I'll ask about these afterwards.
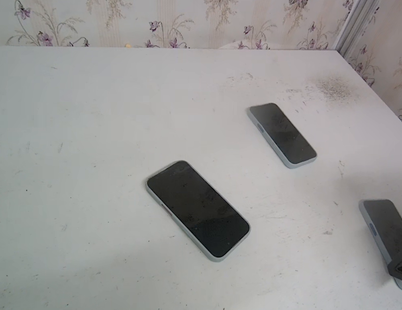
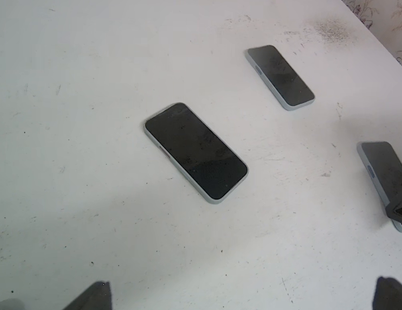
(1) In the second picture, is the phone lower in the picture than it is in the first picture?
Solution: no
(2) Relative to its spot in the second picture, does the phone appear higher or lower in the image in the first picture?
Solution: lower
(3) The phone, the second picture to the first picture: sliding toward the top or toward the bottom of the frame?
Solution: toward the bottom
